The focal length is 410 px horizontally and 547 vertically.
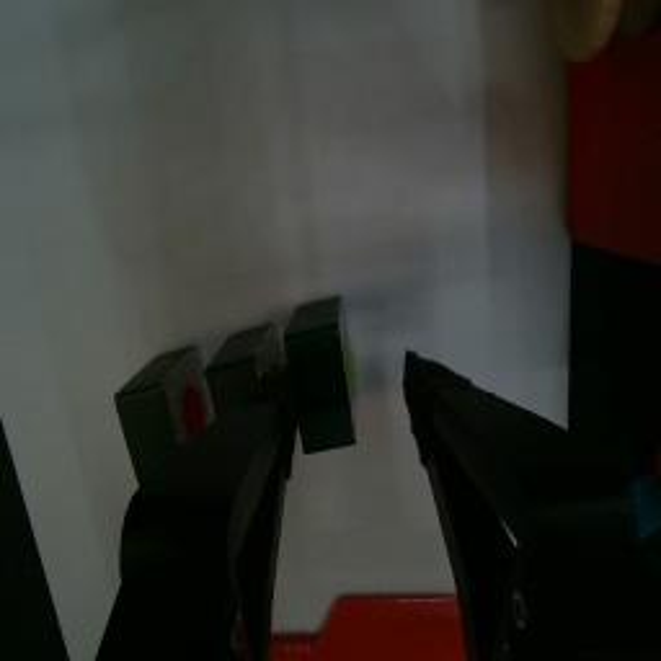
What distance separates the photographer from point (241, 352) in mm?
156

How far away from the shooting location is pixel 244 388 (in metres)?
0.151

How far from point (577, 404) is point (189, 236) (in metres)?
0.182

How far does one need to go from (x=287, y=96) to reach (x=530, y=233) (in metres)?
0.108

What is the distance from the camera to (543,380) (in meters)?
0.181

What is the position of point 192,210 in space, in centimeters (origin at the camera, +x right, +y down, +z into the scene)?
(-6.0, -3.9, 17.2)

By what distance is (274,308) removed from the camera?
18.0 centimetres

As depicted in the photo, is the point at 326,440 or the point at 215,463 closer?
the point at 215,463

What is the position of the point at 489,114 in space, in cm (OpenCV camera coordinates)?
(6.2, -6.4, 15.9)

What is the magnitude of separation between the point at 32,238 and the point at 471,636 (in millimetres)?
206

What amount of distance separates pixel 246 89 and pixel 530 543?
0.152 meters

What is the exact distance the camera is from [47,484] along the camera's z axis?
8.09 inches

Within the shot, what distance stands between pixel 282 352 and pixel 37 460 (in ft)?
0.445

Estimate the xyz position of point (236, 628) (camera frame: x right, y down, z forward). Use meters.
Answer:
(-0.018, 0.041, 0.074)

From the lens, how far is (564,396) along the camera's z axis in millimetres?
182

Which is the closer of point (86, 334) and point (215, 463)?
point (215, 463)

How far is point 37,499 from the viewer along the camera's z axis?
208mm

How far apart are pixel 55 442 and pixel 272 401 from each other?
0.154 meters

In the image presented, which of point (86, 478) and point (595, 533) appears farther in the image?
point (86, 478)

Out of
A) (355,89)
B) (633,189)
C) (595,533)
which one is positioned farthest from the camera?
(355,89)

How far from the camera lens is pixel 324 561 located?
208mm

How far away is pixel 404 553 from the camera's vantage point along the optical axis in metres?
0.204

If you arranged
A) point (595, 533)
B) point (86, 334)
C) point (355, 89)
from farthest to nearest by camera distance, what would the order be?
point (86, 334) > point (355, 89) > point (595, 533)
